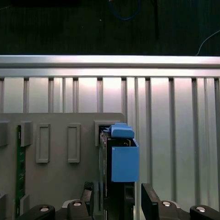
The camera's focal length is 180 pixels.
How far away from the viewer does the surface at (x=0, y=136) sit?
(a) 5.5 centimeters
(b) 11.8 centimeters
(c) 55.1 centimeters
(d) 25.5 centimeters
d
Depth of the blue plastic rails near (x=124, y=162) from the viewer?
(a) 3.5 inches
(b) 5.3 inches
b
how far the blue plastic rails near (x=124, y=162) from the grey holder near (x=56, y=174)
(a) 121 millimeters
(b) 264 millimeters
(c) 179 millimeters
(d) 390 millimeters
c
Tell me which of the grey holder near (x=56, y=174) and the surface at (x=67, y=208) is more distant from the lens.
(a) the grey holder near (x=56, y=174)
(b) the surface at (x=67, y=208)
a
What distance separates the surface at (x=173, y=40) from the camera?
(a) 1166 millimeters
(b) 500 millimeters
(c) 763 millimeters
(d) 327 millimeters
a
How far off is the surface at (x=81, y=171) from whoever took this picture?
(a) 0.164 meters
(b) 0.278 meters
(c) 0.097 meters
b
